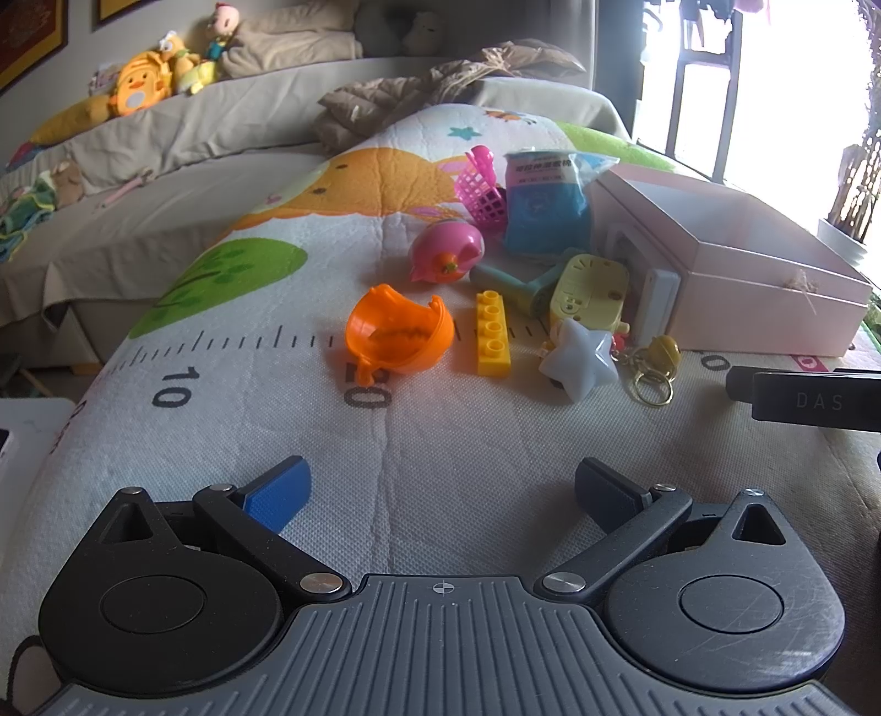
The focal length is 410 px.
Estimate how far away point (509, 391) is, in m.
0.191
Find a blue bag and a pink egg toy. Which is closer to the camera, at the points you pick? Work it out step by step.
Blue bag: pixel (545, 212), depth ≈ 27.6 cm
Pink egg toy: pixel (446, 251), depth ≈ 23.9 cm
Depths: 23.9 < 27.6
Answer: pink egg toy
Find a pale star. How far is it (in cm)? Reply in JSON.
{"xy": [582, 359], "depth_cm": 17.7}
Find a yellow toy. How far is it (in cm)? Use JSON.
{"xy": [589, 289], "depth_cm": 21.3}
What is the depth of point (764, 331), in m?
0.204
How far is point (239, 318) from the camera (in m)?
0.227
